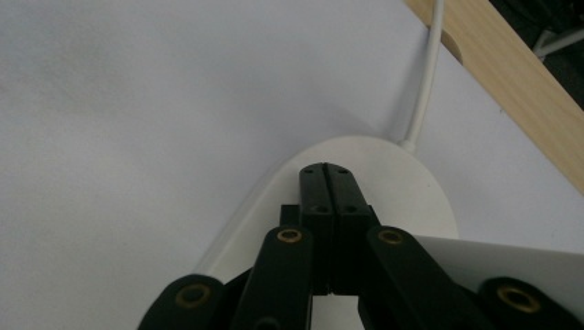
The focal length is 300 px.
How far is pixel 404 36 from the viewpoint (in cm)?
17.6

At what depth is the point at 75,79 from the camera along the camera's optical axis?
0.119 meters

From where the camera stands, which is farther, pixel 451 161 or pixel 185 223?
pixel 451 161

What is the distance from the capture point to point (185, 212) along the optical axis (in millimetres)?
125

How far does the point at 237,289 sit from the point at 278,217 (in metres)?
0.042

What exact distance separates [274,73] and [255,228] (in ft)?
0.259

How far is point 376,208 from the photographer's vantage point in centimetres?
12.8

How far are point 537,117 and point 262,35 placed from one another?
0.229m

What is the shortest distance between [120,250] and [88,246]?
11 mm

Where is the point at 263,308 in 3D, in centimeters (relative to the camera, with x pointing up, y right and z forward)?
(-2.4, -0.5, 5.0)

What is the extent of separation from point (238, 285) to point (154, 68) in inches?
4.16

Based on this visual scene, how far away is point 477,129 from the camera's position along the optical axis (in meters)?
0.184

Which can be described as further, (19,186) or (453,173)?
(453,173)

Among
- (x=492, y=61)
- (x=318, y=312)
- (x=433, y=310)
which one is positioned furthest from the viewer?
(x=492, y=61)

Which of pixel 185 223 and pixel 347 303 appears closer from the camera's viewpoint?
pixel 347 303

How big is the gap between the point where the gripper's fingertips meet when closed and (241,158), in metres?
0.041

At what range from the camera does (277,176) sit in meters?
0.105

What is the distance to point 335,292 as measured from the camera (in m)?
0.078

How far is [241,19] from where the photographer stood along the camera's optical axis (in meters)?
0.145

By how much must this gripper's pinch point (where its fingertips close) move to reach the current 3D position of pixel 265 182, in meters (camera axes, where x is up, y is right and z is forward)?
(0.001, -0.020, 0.012)

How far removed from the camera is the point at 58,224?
4.35 inches

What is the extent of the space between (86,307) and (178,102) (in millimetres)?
87

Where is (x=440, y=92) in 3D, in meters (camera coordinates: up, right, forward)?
(0.044, 0.090, 0.178)

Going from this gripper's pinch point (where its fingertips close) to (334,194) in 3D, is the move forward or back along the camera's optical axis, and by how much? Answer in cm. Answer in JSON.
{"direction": "back", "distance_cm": 2.7}

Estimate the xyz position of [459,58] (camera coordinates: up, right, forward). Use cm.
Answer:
(7.9, 12.4, 21.8)

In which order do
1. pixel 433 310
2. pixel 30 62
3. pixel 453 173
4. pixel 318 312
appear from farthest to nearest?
pixel 453 173 > pixel 30 62 > pixel 318 312 > pixel 433 310

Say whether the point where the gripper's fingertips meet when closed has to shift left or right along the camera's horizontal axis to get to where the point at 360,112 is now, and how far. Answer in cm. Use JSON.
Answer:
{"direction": "right", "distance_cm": 2.8}
